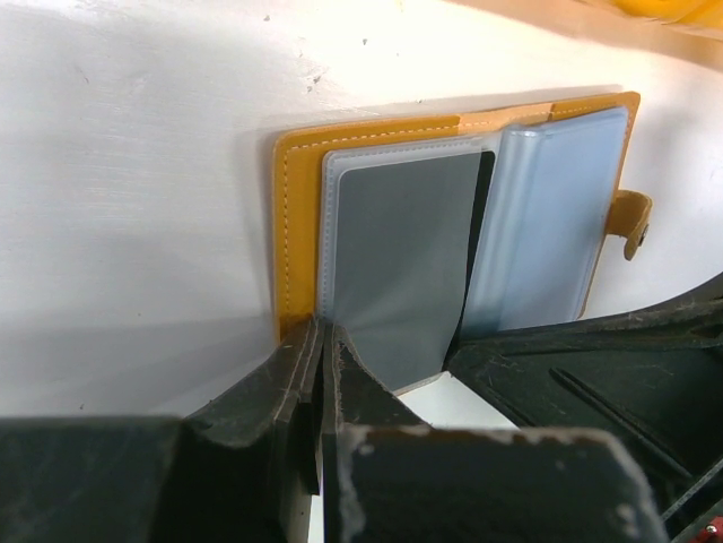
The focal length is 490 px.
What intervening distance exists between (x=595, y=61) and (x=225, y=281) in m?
0.157

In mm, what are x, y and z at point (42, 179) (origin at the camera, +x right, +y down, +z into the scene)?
(-66, -19, 98)

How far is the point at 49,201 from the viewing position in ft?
0.330

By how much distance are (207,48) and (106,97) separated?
0.024m

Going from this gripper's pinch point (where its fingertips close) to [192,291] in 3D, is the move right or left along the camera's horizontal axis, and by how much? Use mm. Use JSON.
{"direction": "left", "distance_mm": 33}

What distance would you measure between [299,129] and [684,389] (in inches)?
5.37

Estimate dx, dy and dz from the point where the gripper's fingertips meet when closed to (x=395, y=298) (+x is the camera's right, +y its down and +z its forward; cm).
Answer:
(2.2, -1.0, 1.2)

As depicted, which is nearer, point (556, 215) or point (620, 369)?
point (620, 369)

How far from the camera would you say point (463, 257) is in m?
0.172

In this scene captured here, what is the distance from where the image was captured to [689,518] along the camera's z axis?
148mm

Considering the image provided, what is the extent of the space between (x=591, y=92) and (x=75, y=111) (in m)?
0.176

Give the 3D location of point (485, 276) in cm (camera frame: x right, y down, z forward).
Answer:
(4.5, 0.2, 18.0)

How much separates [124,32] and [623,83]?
0.608 feet

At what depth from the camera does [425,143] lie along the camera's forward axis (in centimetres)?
14.4

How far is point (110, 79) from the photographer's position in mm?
99

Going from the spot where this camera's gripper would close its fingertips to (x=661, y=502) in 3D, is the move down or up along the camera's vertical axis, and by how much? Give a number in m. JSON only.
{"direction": "down", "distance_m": 0.052}

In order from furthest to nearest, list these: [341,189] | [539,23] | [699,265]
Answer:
[699,265] > [539,23] > [341,189]

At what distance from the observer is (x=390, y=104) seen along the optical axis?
14.1cm

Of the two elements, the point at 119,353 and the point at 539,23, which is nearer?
the point at 119,353

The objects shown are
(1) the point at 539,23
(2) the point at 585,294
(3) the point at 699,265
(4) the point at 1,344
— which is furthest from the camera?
(3) the point at 699,265

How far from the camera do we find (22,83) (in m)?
0.091

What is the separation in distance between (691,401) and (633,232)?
8.2cm

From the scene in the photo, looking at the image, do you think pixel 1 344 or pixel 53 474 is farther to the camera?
pixel 1 344

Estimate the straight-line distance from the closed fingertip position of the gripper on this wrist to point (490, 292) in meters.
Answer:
0.070

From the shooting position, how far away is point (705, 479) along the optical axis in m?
0.146

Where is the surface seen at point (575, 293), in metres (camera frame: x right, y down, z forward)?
(0.096, 0.010, 0.224)

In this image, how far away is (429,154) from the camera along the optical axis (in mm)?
145
